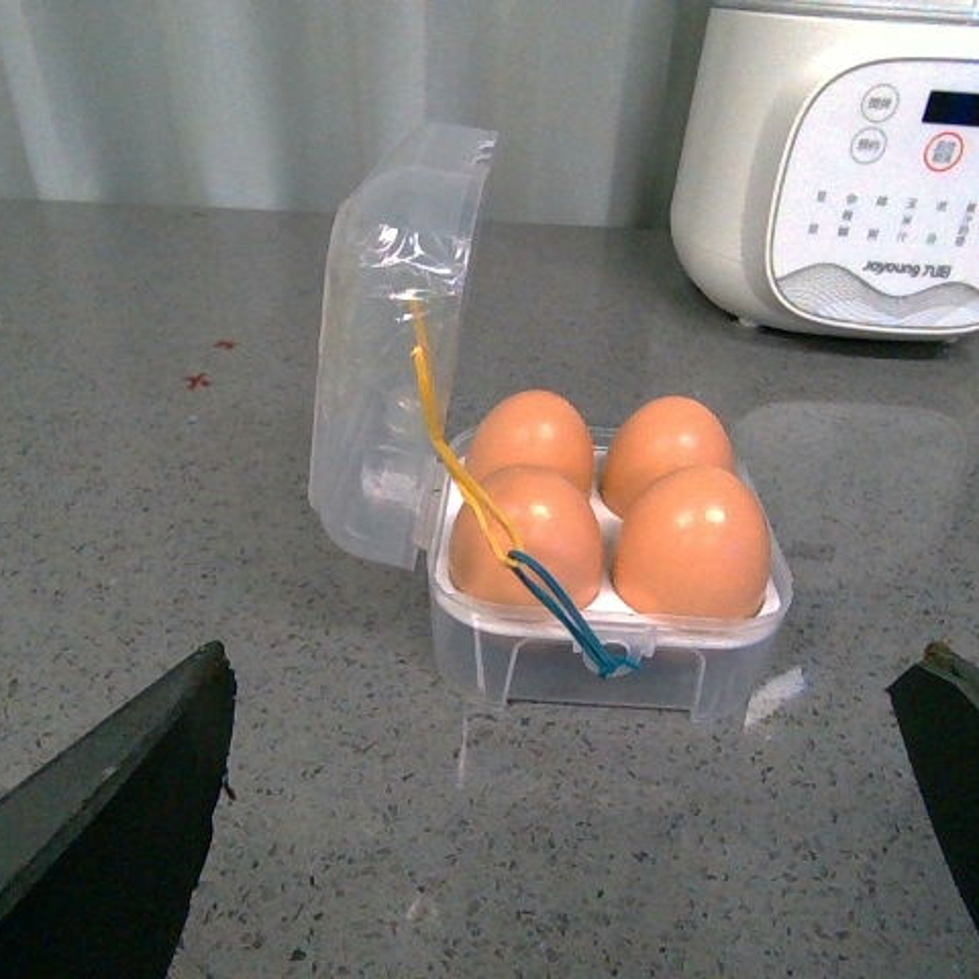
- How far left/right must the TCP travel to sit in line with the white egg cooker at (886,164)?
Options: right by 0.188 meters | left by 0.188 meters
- right by 0.188 meters
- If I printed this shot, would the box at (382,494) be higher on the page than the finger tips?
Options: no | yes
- yes
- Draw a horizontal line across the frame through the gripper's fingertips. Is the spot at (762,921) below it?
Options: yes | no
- yes
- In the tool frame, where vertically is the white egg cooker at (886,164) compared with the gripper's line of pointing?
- Up by 0.014 meters
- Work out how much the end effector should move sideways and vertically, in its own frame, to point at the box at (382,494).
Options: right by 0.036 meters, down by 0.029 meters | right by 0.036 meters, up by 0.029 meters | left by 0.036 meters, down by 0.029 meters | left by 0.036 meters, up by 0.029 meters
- left by 0.036 meters, down by 0.029 meters
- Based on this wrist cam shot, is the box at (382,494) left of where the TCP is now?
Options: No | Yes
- Yes
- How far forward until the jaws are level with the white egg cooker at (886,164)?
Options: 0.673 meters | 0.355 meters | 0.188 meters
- 0.355 meters
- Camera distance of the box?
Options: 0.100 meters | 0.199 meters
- 0.199 meters
